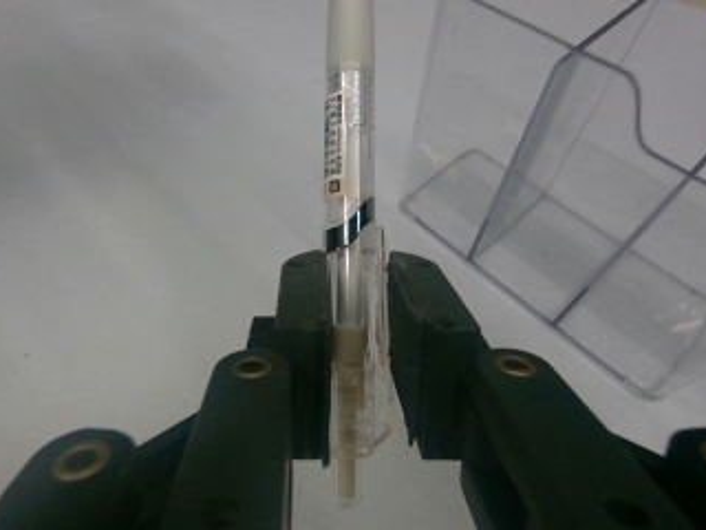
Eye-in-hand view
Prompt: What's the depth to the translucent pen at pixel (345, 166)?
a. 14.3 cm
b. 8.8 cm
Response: b. 8.8 cm

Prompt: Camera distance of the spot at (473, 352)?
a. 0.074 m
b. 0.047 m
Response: a. 0.074 m

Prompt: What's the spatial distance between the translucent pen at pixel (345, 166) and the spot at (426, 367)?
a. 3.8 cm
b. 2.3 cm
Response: a. 3.8 cm

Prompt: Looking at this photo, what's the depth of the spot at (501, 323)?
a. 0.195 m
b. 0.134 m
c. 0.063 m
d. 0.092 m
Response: a. 0.195 m

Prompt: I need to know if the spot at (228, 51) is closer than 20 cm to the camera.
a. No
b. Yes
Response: a. No

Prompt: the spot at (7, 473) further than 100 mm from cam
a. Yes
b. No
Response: a. Yes

